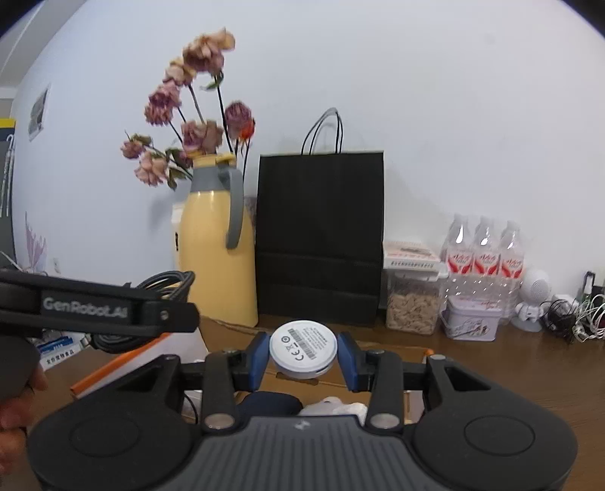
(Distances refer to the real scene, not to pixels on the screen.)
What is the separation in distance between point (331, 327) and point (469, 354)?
0.864 ft

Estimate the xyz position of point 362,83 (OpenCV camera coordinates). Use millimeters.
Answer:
(133, -426, 520)

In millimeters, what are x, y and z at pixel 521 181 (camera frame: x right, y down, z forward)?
(484, -203, 461)

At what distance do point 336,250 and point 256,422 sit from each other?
0.48 m

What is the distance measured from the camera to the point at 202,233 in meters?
0.43

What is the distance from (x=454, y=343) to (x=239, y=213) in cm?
43.1

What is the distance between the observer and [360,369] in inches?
3.79

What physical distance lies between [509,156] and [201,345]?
0.71 metres

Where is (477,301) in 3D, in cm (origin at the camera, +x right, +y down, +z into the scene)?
(34.2, 5.7, 47.8)

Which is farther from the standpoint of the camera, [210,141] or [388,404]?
[210,141]

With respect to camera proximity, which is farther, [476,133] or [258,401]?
[476,133]

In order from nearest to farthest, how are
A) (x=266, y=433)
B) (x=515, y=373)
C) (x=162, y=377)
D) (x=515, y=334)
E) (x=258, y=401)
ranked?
(x=266, y=433) < (x=162, y=377) < (x=258, y=401) < (x=515, y=373) < (x=515, y=334)

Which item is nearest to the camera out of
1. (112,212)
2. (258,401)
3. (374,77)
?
(258,401)

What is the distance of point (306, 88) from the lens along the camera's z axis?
56.1 cm

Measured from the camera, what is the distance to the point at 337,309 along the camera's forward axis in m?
0.54

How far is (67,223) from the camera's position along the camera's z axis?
1.00m

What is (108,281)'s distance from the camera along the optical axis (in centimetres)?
95.2

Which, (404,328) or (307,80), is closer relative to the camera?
(404,328)

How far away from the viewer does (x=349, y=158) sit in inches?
18.67

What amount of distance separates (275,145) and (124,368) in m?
0.56

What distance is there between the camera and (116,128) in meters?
0.77

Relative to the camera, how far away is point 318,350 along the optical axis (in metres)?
0.14

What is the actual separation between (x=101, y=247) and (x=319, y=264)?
0.94 meters
